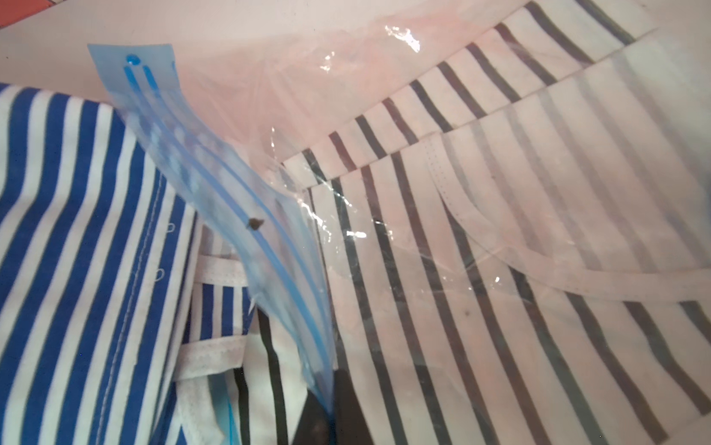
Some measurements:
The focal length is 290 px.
Estimate the camera's range to pixel (471, 44). Use centimetres. No need to be exact. Spell it out.

Eighteen centimetres

Estimate the camera's range to pixel (46, 31). Use centimetres. No need to be exact. Spell it out.

Twenty-nine centimetres

Estimate the camera's range to pixel (459, 38). Use centimetres. No need to be exact. Spell it out.

Nineteen centimetres

Estimate the camera's range to pixel (648, 37). Use centimetres. No need to be exact. Spell it out.

Sixteen centimetres

